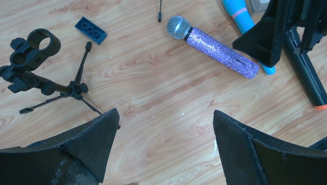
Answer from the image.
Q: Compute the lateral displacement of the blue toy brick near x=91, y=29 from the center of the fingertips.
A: left: 17.6 centimeters
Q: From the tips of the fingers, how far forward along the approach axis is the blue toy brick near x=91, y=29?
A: approximately 28.3 centimeters
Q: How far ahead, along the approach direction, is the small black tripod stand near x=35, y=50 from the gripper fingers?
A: approximately 8.2 centimeters
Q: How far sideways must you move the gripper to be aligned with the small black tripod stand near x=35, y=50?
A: left: 15.5 centimeters
